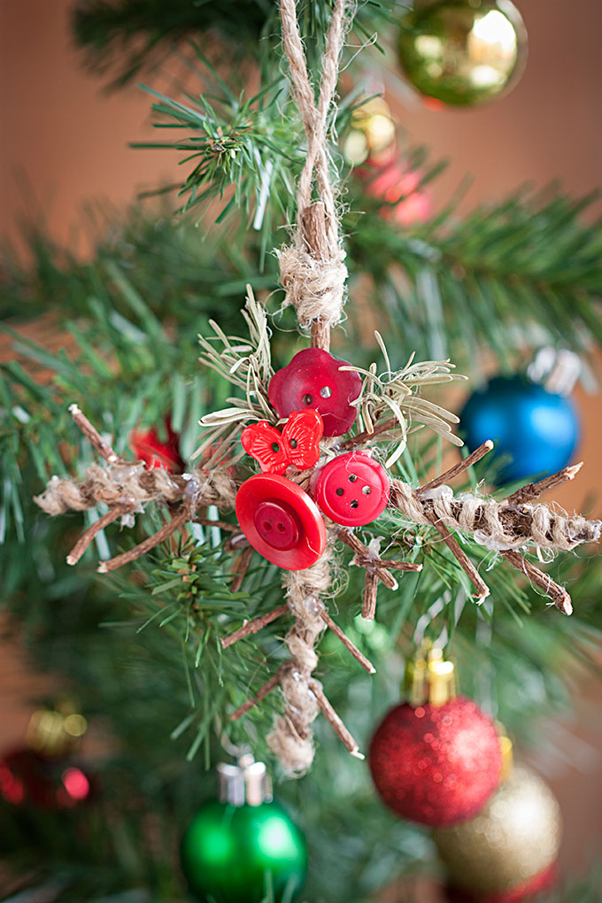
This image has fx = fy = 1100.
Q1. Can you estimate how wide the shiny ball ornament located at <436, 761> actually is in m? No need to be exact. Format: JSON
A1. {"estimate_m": 0.04}

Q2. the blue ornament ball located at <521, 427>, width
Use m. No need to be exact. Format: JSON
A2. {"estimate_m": 0.04}

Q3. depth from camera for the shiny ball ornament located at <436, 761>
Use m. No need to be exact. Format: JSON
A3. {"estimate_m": 0.30}

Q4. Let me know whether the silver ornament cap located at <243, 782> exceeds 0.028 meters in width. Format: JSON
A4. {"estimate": false}

